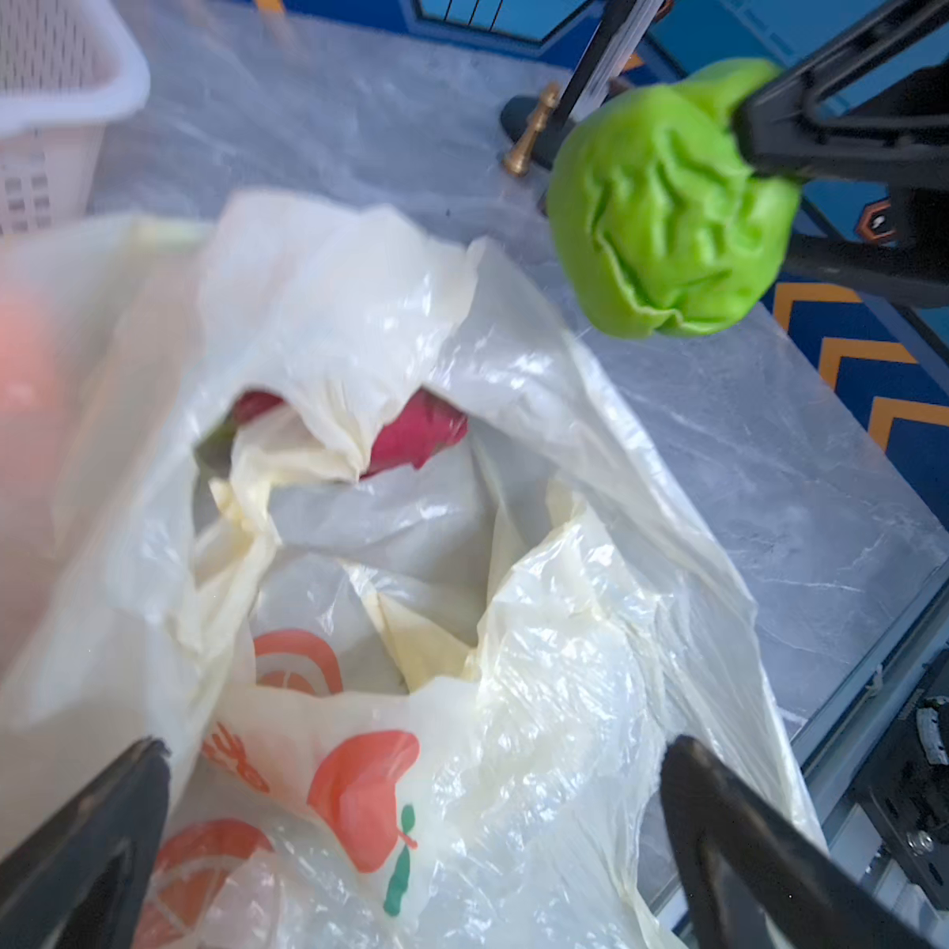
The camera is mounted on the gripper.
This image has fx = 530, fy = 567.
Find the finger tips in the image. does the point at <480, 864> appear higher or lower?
In the image, the point at <480, 864> appears lower than the finger tips.
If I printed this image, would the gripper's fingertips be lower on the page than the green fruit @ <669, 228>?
Yes.
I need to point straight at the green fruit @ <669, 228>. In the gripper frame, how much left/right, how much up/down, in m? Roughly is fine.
It's 0.07 meters to the right and 0.08 meters up in the gripper's frame.
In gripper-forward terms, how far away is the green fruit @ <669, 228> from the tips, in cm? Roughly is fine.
About 9 centimeters.
